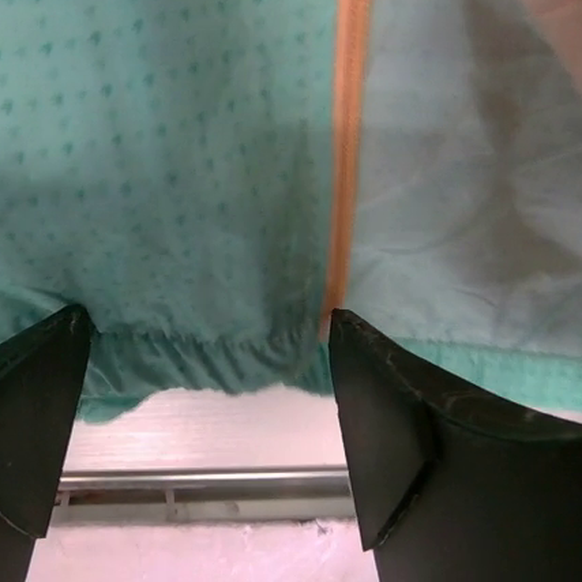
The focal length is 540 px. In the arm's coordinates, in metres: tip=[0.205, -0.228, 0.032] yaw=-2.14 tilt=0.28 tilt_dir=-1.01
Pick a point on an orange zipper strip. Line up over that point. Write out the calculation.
Orange zipper strip: pixel (361, 15)
Where the gripper would land: (203, 295)
Gap right in the image ≈ 0.036 m
Gap up in the image ≈ 0.077 m
Image right, in the arm's axes = (cos(yaw), sin(yaw)) = (cos(-2.14), sin(-2.14)) = (-0.539, -0.842)
Image up, in the arm's axes = (-sin(yaw), cos(yaw)) = (0.842, -0.539)
Move = gap right · image right + gap up · image up = 0.036 · (-0.539, -0.842) + 0.077 · (0.842, -0.539) = (0.045, -0.072) m
Goal = tip + move = (0.205, -0.228) + (0.045, -0.072) = (0.250, -0.300) m
Distance to move = √(0.045² + (-0.072)²) = 0.085 m
Lined up before the move (within 0.02 m)? 0.085 ≥ 0.02, so no
